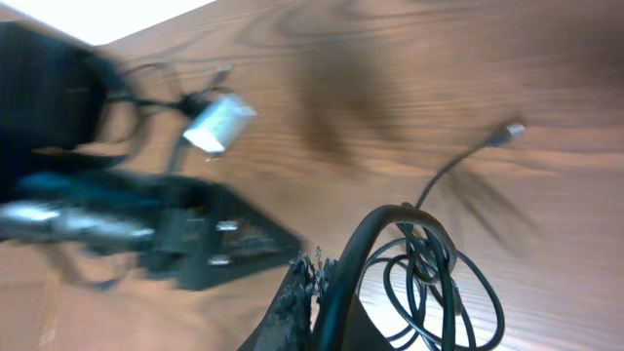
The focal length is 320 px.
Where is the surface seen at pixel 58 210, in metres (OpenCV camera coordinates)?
(-0.149, 0.021, 0.186)

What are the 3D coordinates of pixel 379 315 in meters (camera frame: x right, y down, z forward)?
(0.083, 0.167, 0.372)

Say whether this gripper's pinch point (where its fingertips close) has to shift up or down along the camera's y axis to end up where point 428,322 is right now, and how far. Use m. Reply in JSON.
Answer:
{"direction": "down", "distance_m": 0.125}

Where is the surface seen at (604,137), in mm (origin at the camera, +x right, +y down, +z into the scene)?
(277, -34, 294)

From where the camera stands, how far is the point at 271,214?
47.0 cm

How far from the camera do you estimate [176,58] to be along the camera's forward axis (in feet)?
2.126

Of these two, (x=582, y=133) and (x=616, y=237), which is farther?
(x=582, y=133)

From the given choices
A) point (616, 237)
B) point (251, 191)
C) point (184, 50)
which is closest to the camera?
point (616, 237)

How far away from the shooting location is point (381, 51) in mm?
421

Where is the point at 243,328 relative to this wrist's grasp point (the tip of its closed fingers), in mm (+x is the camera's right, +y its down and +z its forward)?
(-97, 193, 372)

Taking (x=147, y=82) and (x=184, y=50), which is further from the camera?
(x=147, y=82)

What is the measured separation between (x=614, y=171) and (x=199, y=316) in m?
0.562

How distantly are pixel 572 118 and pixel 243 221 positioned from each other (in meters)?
0.330

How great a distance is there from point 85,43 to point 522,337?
1081 mm

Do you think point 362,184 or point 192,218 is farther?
point 362,184

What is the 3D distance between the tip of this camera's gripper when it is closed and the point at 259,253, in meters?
0.124

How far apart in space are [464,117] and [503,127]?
0.133 feet

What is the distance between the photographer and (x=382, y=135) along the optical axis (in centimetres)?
40.3

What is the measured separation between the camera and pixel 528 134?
324mm

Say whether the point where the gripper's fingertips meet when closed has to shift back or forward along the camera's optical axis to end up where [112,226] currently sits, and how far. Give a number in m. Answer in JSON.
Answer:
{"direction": "forward", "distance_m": 0.099}

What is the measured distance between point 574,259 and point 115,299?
74.1 cm

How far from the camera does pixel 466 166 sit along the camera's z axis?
13.75 inches

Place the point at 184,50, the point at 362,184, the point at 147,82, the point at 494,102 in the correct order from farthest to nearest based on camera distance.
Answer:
the point at 147,82, the point at 184,50, the point at 362,184, the point at 494,102

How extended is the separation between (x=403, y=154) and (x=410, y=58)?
12.5 cm

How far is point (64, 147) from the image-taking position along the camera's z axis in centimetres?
18.7

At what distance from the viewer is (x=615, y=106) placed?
29.3 centimetres

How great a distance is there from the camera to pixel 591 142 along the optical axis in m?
0.298
